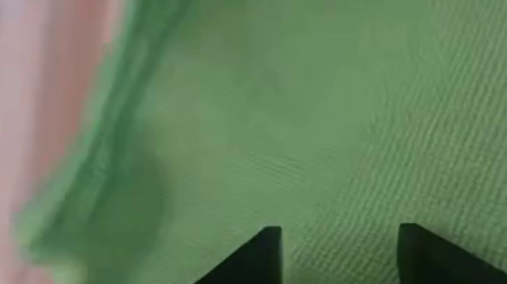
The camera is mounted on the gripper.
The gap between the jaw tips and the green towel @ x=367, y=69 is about 5.1 centimeters.
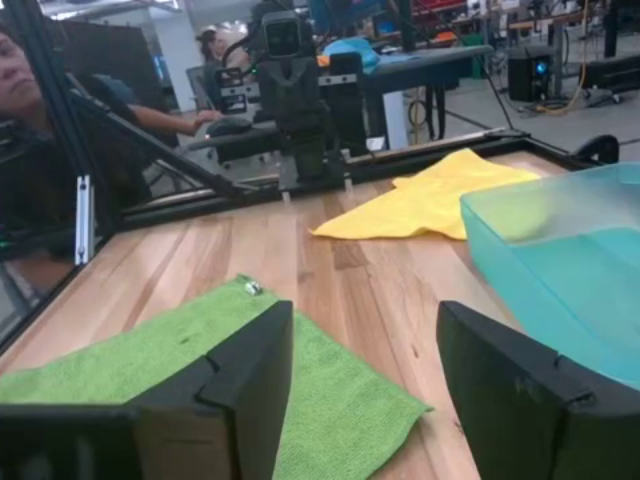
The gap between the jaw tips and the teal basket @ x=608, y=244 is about 41.6 centimeters.
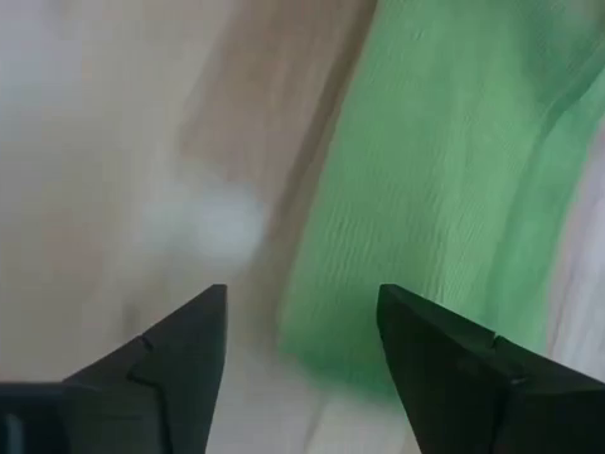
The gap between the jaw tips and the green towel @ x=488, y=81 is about 14.3 centimeters.
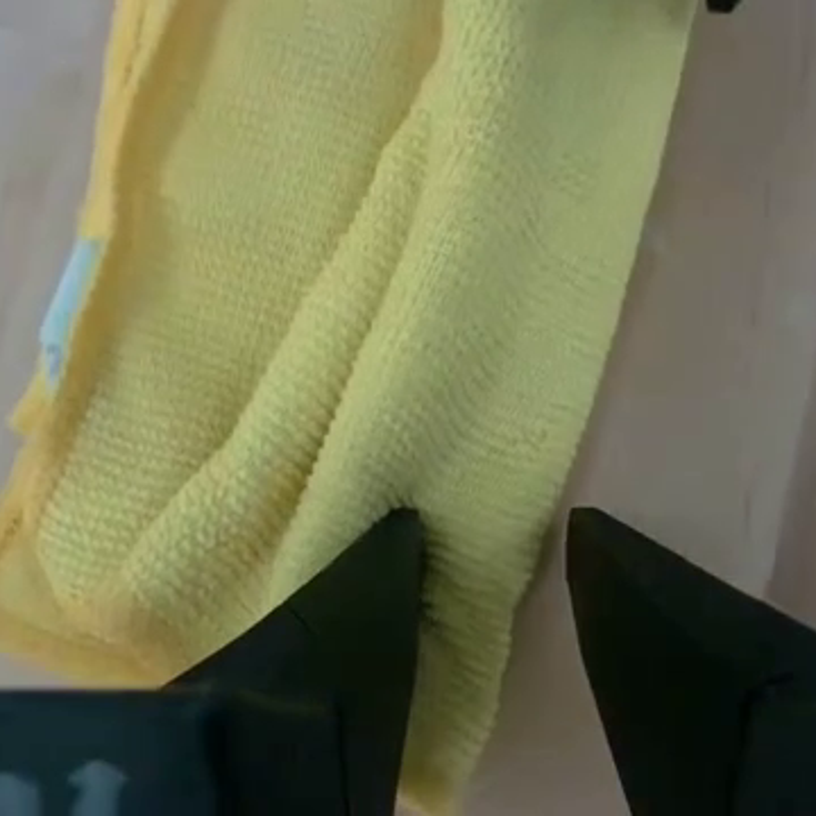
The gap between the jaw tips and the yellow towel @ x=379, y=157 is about 6.5 centimeters.
